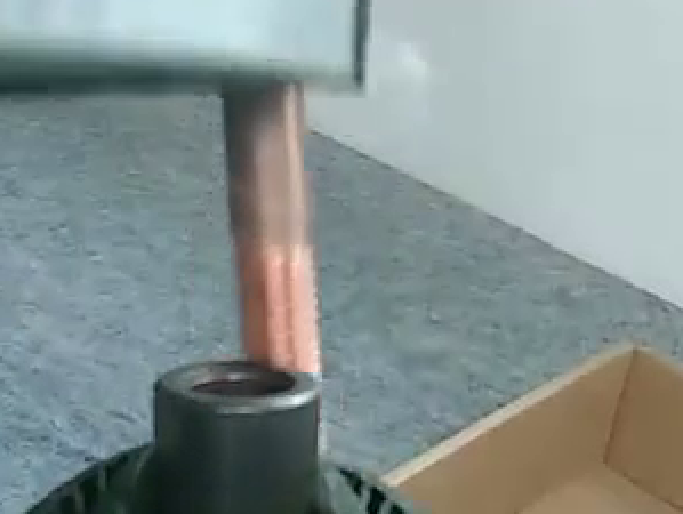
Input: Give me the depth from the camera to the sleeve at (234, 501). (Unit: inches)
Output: 4.3
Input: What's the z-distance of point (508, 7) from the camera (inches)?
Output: 21.4
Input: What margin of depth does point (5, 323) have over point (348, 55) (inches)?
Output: 11.1
